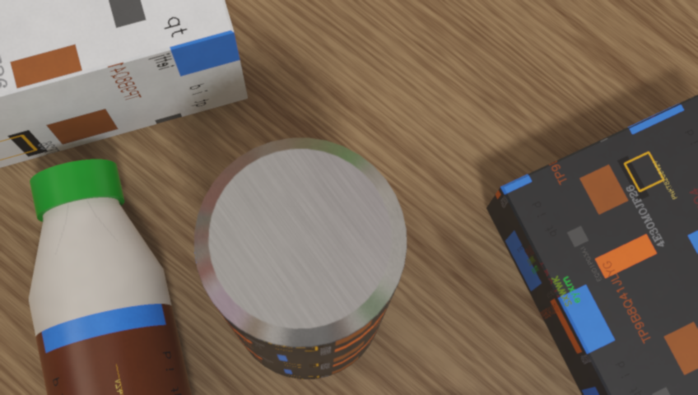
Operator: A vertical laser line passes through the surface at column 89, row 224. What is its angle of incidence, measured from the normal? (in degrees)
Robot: 25
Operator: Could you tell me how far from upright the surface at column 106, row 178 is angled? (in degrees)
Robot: 37
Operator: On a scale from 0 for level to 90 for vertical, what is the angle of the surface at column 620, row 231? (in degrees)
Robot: 0
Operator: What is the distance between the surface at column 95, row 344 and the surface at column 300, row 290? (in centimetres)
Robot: 11.1
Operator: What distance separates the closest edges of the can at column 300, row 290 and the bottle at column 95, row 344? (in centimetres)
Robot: 1.8
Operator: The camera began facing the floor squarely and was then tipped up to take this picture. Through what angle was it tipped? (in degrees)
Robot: 13
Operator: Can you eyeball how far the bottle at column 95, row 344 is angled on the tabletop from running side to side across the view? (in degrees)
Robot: 76
